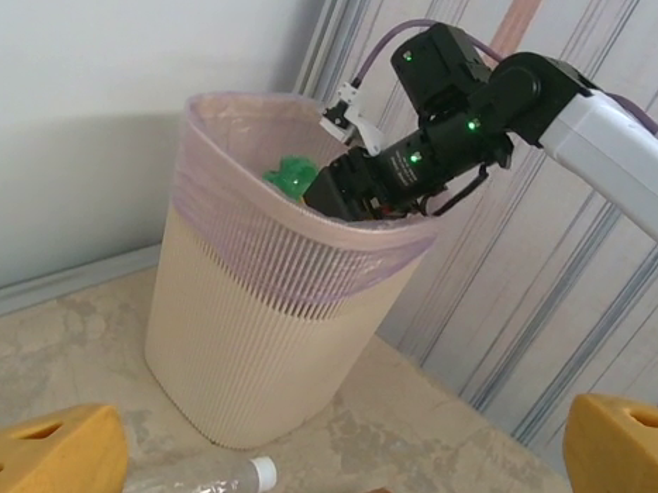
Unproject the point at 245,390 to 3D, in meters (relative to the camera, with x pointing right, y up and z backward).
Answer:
(-0.080, -0.138, -0.535)

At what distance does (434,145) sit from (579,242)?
0.361 m

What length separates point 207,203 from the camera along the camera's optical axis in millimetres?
480

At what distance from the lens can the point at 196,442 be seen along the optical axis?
57.5 cm

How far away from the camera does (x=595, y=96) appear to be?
401 mm

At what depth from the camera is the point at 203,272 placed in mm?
507

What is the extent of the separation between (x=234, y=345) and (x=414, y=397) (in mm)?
339

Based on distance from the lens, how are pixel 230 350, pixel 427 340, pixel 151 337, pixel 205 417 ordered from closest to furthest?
pixel 230 350 < pixel 205 417 < pixel 151 337 < pixel 427 340

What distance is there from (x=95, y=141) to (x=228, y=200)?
0.338 metres

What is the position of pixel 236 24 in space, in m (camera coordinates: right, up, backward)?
(-0.132, 0.316, -0.768)

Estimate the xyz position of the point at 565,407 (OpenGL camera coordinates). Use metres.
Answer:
(0.334, -0.227, -0.776)

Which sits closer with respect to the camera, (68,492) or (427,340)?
(68,492)

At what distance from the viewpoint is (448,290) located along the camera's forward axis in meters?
0.836

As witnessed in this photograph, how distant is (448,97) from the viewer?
1.539ft

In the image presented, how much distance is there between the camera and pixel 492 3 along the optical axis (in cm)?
70.6

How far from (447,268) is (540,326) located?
0.504ft

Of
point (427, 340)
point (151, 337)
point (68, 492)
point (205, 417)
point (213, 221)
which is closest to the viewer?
point (68, 492)

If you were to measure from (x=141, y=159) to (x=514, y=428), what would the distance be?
67.6cm

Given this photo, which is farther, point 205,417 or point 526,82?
point 205,417

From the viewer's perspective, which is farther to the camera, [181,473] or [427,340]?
[427,340]

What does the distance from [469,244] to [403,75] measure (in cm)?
37.1

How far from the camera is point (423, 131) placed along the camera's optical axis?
0.469m

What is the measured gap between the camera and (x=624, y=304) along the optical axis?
0.703 m
